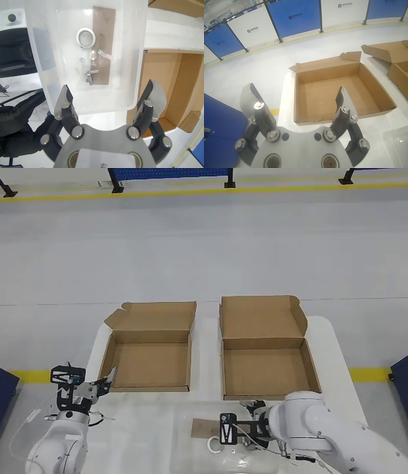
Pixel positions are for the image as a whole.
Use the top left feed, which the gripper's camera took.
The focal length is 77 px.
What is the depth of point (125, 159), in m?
0.043
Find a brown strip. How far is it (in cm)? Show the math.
Location: (103, 31)
Endpoints: (97, 84), (104, 7)
Apparent span = √((104 − 97)² + (84 − 7)²) = 77 px
True span ≈ 21.6 cm
Distance from the camera = focal length × true span / apparent span = 77 × 21.6 / 77 = 21.6 cm
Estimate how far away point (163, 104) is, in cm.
8.2
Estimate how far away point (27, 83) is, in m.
0.555
